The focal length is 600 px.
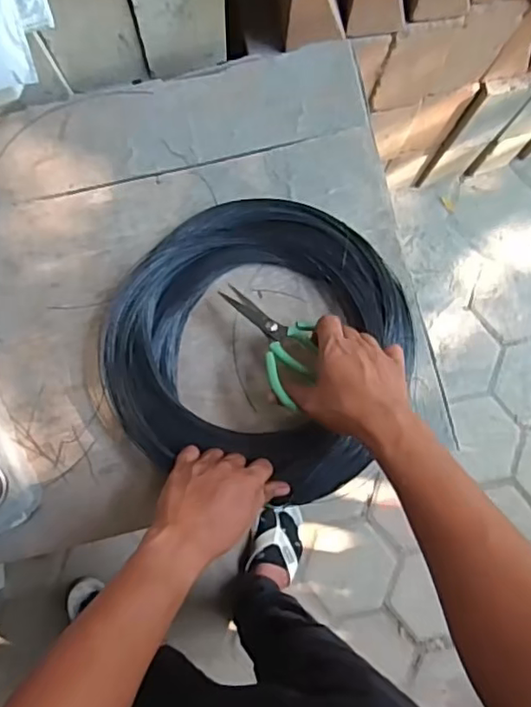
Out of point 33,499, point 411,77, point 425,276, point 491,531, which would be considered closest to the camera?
point 491,531

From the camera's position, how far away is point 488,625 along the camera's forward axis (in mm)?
366

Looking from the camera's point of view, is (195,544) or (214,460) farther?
(214,460)

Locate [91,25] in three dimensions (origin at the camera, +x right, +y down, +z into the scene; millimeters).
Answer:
(-192, -359, 668)

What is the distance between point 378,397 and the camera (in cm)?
49.8

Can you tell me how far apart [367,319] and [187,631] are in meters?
0.961

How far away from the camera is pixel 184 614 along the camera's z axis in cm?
129.9

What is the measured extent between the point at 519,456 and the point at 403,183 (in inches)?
27.56

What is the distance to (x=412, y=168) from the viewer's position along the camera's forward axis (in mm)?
1434

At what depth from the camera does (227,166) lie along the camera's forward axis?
2.359ft

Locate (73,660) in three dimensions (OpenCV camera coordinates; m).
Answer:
(-0.130, 0.208, 0.388)

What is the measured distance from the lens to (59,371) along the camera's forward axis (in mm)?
681

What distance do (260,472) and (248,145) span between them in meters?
0.390

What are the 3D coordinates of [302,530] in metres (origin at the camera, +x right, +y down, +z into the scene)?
(0.083, 0.403, 1.329)

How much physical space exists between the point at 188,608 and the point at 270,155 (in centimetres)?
101.0

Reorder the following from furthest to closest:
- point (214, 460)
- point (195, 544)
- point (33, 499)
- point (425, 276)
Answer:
point (425, 276)
point (33, 499)
point (214, 460)
point (195, 544)

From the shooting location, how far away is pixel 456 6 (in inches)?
31.97

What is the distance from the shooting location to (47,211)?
70.5cm

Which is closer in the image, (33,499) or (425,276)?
(33,499)

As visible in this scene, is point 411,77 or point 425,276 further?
point 425,276

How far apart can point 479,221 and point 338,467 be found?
102.1cm

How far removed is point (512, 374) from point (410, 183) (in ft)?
1.676

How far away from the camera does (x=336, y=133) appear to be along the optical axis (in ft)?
2.375
